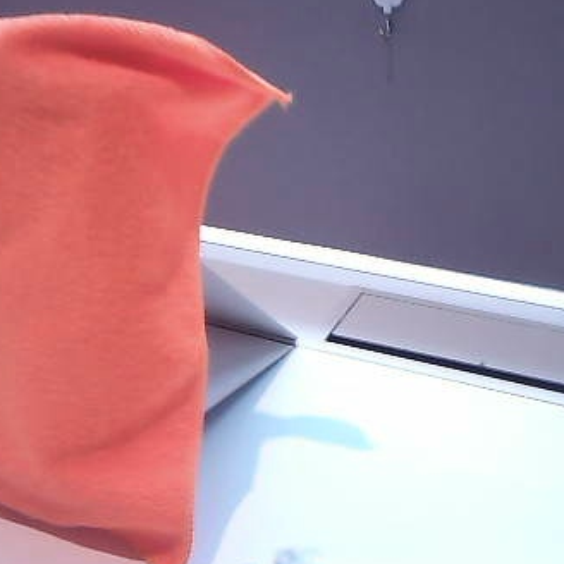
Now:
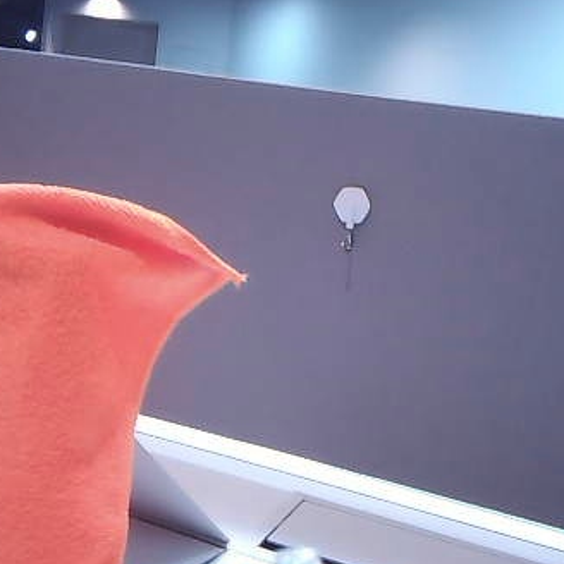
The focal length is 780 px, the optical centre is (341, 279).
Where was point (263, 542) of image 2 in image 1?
[329, 336]
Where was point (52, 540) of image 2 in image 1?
[139, 366]
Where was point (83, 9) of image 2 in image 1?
out of view
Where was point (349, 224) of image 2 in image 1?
[387, 8]
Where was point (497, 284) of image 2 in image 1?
[549, 60]
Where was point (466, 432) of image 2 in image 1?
[519, 217]
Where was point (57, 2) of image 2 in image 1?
out of view
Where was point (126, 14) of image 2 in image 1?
out of view
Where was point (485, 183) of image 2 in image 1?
out of view
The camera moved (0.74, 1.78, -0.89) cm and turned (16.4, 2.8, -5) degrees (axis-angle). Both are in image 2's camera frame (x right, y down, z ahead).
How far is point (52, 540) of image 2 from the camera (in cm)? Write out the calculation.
In image 1: (139, 366)
Lens distortion: small
Without the rotation = (139, 366) rotated by (-16.4, -2.8, 5) degrees = (63, 587)
Parallax in y = 587 - 540 = 47 px
Pixels from centre = 587 - 279 = 308 px
Depth = (focal length * move down - pixels from centre * move ahead) / parallax = (780 * 1.78 - 308 * (-0.89)) / 47 = (1388.4 - (-274.12)) / 47 = 1662.52 / 47 = 35.4 cm
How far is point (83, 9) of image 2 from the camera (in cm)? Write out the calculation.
In image 1: out of view, so can't triangulate
Estimated depth: about 437.4 cm
